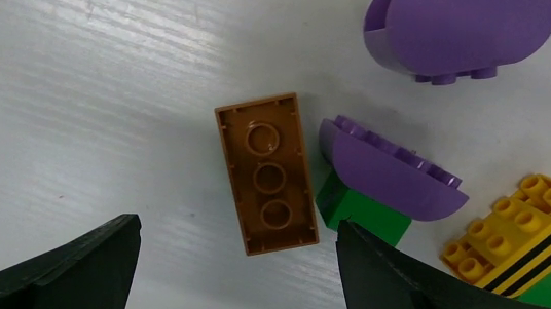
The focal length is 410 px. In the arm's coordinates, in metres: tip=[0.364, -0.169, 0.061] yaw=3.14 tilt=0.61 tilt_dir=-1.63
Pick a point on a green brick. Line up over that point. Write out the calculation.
Green brick: at (339, 203)
Where the gripper would land: (235, 210)
Error right in the picture ~ 0.042 m
Error up in the picture ~ 0.003 m
Picture right, in the arm's axes = (cos(yaw), sin(yaw)) = (cos(3.14), sin(3.14)) = (-1.000, 0.002)
Picture up, in the arm's axes = (-sin(yaw), cos(yaw)) = (-0.002, -1.000)
Move = error right * picture right + error up * picture up = 0.042 * (-1.000, 0.002) + 0.003 * (-0.002, -1.000) = (-0.042, -0.003) m
Target = tip + move = (0.364, -0.169) + (-0.042, -0.003) = (0.322, -0.172) m
Length of the move = sqrt((-0.042)**2 + (-0.003)**2) = 0.042 m
Lined up before the move (within 0.02 m)? 0.042 >= 0.02, so no
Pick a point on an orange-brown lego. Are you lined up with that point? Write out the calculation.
Orange-brown lego: at (262, 129)
Where the gripper would land: (235, 210)
Error right in the picture ~ 0.010 m
Error up in the picture ~ 0.033 m
Picture right, in the arm's axes = (cos(yaw), sin(yaw)) = (cos(3.14), sin(3.14)) = (-1.000, 0.002)
Picture up, in the arm's axes = (-sin(yaw), cos(yaw)) = (-0.002, -1.000)
Move = error right * picture right + error up * picture up = 0.010 * (-1.000, 0.002) + 0.033 * (-0.002, -1.000) = (-0.010, -0.033) m
Target = tip + move = (0.364, -0.169) + (-0.010, -0.033) = (0.354, -0.202) m
Length of the move = sqrt((-0.010)**2 + (-0.033)**2) = 0.034 m
Lined up (within 0.02 m)? 0.034 >= 0.02, so no
